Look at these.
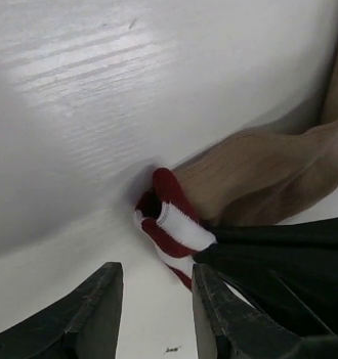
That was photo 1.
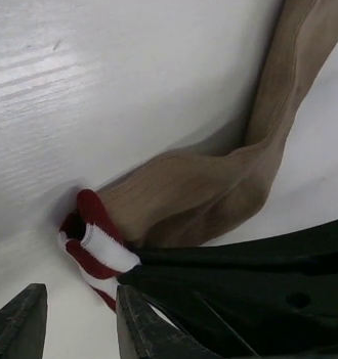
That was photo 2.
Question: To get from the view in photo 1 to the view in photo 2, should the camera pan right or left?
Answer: right

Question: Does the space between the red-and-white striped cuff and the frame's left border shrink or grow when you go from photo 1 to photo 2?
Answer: shrink

